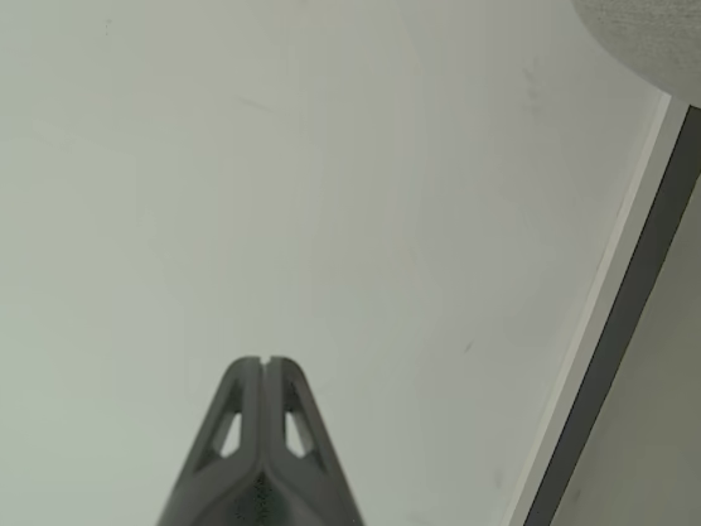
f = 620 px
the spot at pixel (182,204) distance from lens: 62 cm
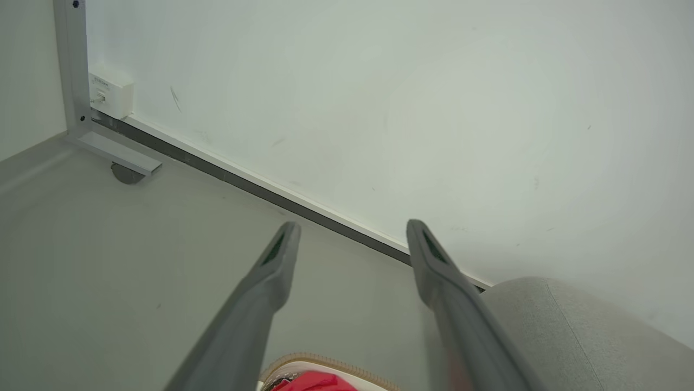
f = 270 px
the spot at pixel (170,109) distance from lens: 66 cm
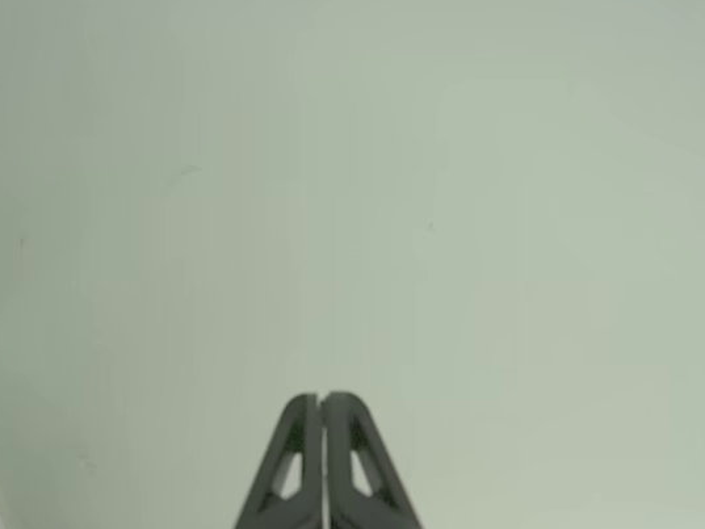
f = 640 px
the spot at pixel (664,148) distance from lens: 64 cm
